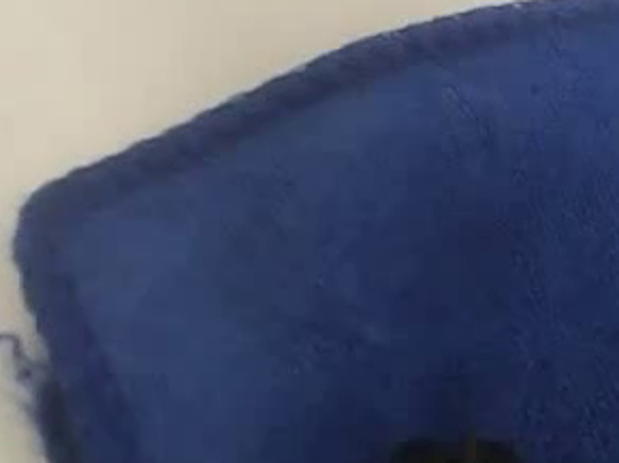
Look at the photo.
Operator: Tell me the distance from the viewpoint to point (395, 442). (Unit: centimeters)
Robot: Approximately 12.6 centimeters.
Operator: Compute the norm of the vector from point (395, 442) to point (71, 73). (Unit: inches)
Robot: That's roughly 2.6 inches.
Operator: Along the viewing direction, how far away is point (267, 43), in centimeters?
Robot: Looks like 14.9 centimeters.
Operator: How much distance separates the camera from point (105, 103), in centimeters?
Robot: About 14.3 centimeters.
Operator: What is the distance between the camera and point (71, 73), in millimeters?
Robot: About 144 millimeters from the camera.
